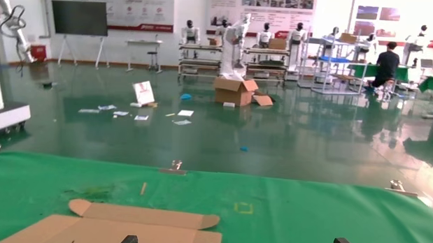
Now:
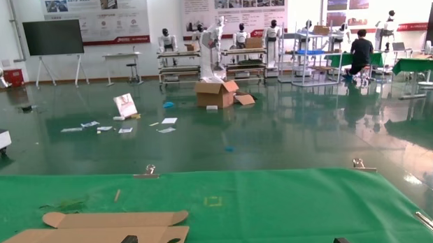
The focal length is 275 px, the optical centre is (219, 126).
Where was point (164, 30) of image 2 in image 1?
[189, 21]
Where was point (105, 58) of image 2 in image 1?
[127, 43]
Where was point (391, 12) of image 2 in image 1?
[423, 27]
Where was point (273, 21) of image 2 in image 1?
[300, 24]
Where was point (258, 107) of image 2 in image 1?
[275, 110]
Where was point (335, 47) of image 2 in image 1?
[360, 57]
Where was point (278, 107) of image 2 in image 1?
[294, 112]
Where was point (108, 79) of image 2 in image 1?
[128, 65]
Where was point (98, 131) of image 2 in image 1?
[115, 115]
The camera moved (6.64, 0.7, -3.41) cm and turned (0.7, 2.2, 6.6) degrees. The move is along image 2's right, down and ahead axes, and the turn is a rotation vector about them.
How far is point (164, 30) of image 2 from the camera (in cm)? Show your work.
In image 1: (189, 21)
Lens distortion: small
With the camera's turn undone = (189, 21) rotated by (-0.7, -2.2, -6.6) degrees = (167, 29)
Shift in x = 167 − 164 = 3 px, too small to triangulate
Estimated depth ≈ 708.2 cm
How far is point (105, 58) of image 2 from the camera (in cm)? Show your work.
In image 1: (127, 43)
Lens distortion: small
With the camera's turn undone = (127, 43) rotated by (-0.7, -2.2, -6.6) degrees = (107, 57)
Shift in x = 107 − 105 = 2 px, too small to triangulate
Estimated depth ≈ 724.9 cm
